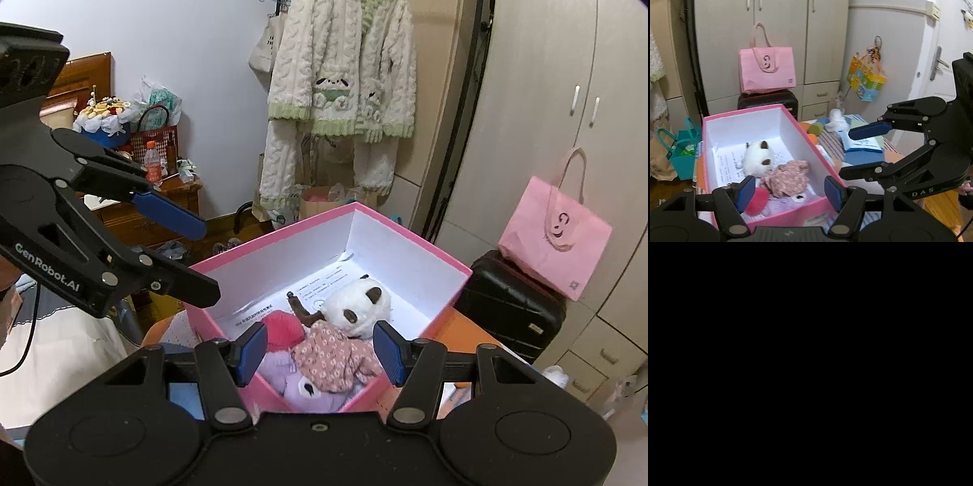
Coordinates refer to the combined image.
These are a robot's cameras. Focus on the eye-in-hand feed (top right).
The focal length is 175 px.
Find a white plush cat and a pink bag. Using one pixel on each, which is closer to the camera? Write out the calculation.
White plush cat: at (757, 157), depth ≈ 35.6 cm
Pink bag: at (767, 69), depth ≈ 93.4 cm
Depths: 35.6 < 93.4
Closer to the camera: white plush cat
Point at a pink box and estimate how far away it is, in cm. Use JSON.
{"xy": [807, 144], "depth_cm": 34.5}
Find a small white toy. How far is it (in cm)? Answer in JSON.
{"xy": [836, 120], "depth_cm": 52.1}
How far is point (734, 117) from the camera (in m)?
0.413
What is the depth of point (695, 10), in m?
0.650
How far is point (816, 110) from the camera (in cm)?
143.4
